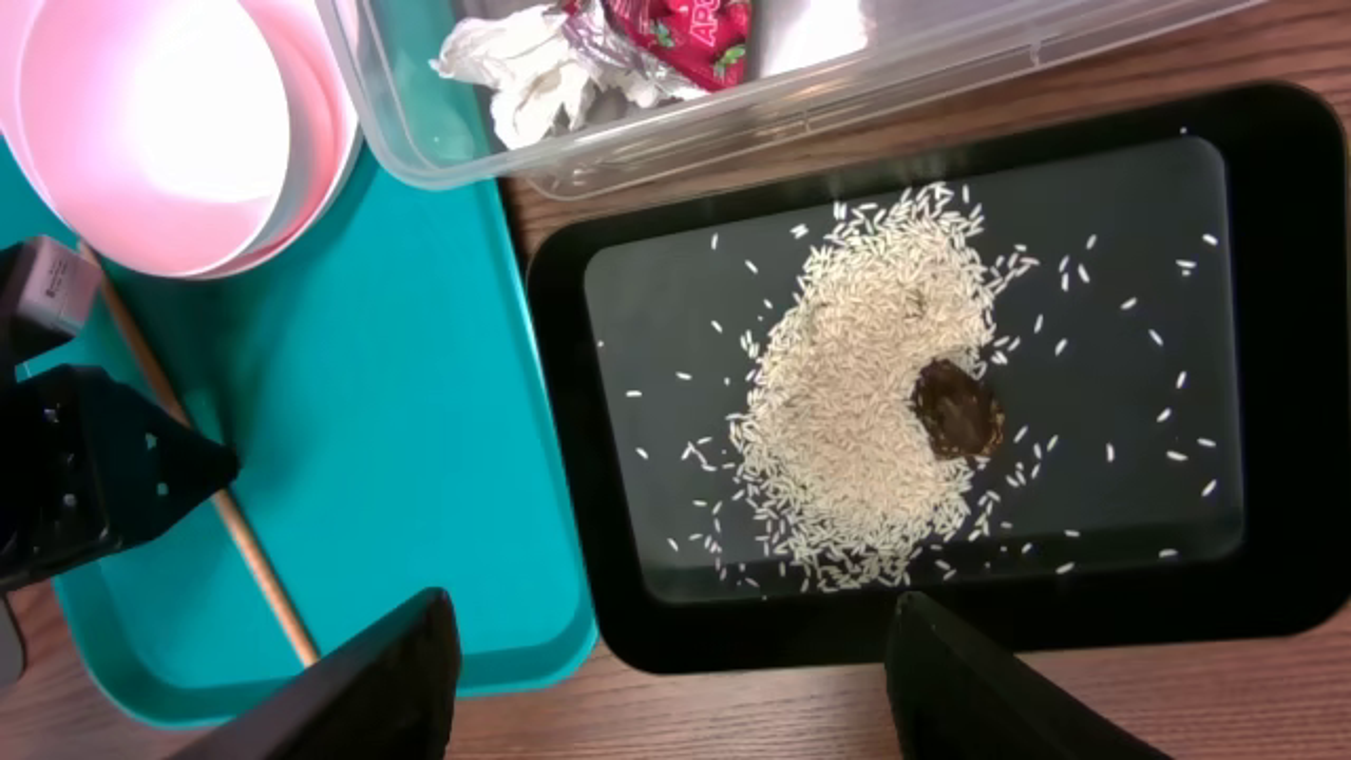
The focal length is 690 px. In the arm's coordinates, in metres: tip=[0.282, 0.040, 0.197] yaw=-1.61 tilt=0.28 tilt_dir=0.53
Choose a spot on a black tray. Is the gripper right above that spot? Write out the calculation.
Black tray: at (1267, 127)
Going straight down, the gripper lands at: (746, 371)
Gap right in the image ≈ 0.172 m
Gap up in the image ≈ 0.092 m
Image right, in the arm's axes = (cos(yaw), sin(yaw)) = (cos(-1.61), sin(-1.61)) = (-0.039, -0.999)
Image up, in the arm's axes = (-sin(yaw), cos(yaw)) = (0.999, -0.039)
Move = gap right * image right + gap up * image up = 0.172 * (-0.039, -0.999) + 0.092 * (0.999, -0.039) = (0.085, -0.175) m
Goal = tip + move = (0.282, 0.040) + (0.085, -0.175) = (0.367, -0.135) m
Distance to move = sqrt(0.085^2 + (-0.175)^2) = 0.195 m
Lined up (within 0.02 m)? 0.195 >= 0.02, so no
